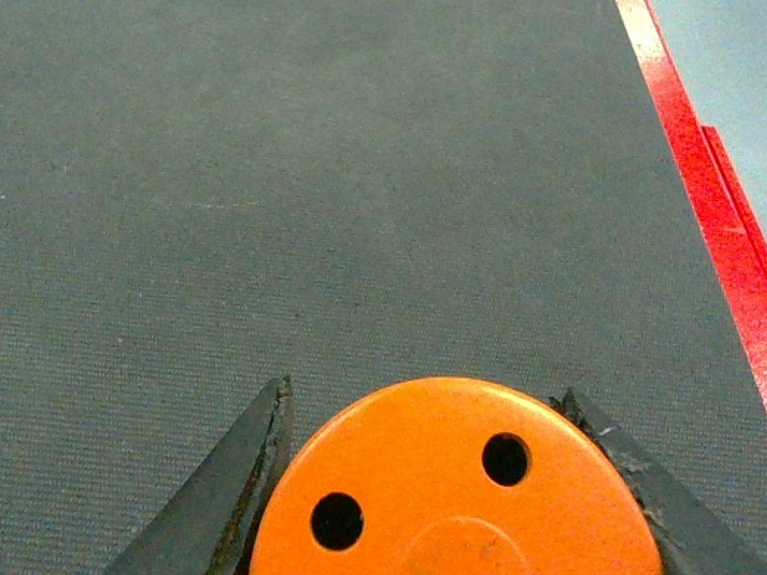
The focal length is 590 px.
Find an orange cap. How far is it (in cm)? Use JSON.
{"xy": [437, 475], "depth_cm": 6.8}
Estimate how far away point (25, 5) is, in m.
0.443
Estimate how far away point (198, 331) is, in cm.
26.9
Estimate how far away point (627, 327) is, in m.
0.285
